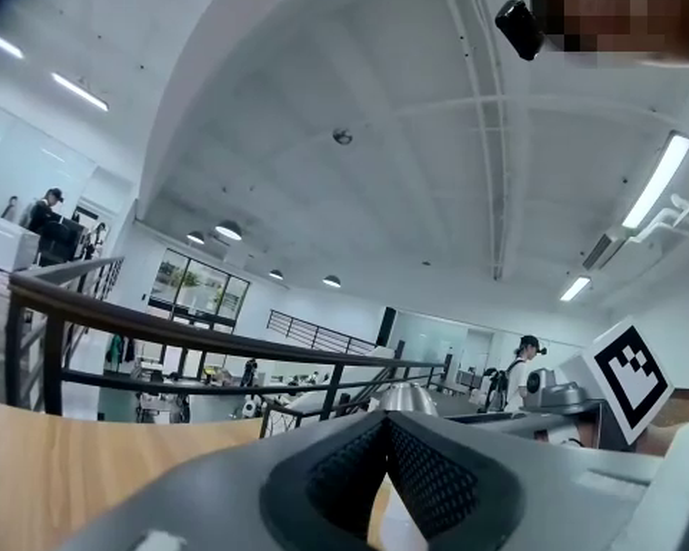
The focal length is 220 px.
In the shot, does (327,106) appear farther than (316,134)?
No

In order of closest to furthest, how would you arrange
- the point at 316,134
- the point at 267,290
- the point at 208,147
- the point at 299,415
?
1. the point at 299,415
2. the point at 316,134
3. the point at 208,147
4. the point at 267,290

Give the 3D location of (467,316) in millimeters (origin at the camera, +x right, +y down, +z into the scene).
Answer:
(2837, 914, 4442)

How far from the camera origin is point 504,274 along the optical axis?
4.053 metres

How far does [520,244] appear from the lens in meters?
3.103

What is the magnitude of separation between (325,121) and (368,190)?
1.402 meters

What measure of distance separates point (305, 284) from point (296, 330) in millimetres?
1458

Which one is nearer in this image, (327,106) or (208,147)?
(327,106)

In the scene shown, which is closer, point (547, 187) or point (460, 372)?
point (547, 187)

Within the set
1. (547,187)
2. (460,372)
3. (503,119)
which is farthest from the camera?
(460,372)

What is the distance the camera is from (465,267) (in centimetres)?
484.7

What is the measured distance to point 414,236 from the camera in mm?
4574

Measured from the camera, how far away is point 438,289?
4.994 metres

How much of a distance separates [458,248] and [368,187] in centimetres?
237.9

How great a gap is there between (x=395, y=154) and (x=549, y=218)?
2393mm

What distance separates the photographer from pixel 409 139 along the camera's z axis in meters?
2.467

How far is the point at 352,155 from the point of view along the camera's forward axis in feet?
10.195

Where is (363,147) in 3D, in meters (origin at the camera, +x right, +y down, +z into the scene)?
(0.221, -1.812, 2.876)

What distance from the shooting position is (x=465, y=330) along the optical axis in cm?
447.5

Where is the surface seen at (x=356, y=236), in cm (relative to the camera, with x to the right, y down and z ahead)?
(29.7, -100.9, 553.5)

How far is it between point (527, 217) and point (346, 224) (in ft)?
12.227

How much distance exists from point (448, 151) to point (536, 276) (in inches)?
138.00

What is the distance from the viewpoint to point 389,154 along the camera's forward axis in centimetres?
281.9
